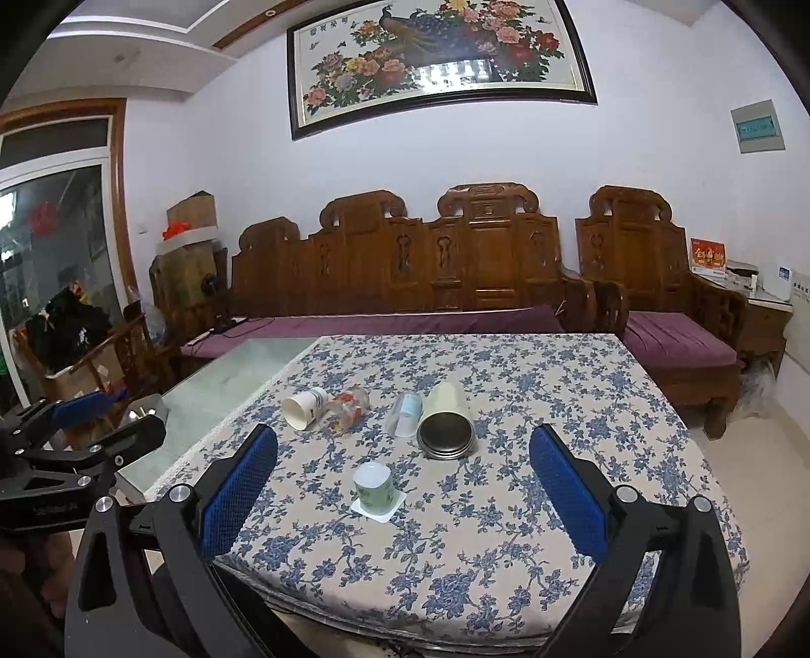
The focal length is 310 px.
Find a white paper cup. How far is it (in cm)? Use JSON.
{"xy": [299, 410], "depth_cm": 56.9}
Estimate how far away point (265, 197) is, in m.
1.800
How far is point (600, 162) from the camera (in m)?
1.180
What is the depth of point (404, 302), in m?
1.650
